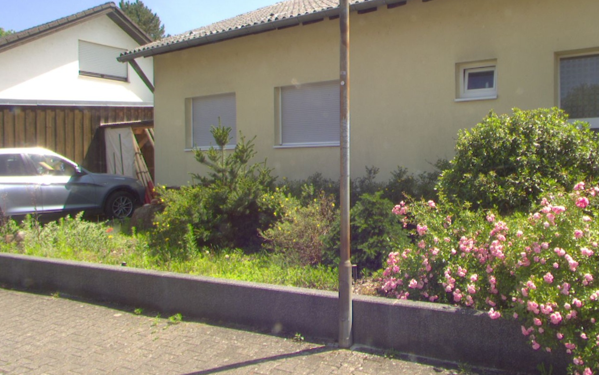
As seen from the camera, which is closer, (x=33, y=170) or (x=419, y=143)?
(x=419, y=143)

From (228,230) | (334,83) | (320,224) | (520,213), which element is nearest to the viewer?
(520,213)

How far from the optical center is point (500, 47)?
693 centimetres

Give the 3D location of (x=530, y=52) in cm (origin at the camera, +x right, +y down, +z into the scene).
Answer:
(351, -197, 666)

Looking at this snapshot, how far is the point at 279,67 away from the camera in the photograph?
9621mm

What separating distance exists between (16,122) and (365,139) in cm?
940

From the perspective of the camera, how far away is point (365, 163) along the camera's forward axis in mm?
8525

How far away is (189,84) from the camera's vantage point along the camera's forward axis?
11.4 m

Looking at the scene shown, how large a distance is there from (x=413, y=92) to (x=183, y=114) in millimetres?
6043

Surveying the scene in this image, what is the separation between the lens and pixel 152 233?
8.73 m

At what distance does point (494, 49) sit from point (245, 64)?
5.38 m

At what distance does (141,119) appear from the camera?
50.4ft

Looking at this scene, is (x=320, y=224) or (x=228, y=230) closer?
(x=320, y=224)

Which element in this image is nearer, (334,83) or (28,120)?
(334,83)

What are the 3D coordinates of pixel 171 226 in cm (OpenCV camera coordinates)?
(-193, 55, 735)

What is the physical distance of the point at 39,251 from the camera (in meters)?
6.58

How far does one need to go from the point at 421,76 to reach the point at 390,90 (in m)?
0.62

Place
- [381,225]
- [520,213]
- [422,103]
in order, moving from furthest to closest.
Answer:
[422,103]
[381,225]
[520,213]

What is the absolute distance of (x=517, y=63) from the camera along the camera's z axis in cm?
677

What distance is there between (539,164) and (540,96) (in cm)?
306

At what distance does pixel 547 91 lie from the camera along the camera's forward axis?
21.5 feet

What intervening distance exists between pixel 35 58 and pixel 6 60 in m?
0.85

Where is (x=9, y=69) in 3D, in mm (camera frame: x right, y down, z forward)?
(-9077, -3588, 15496)
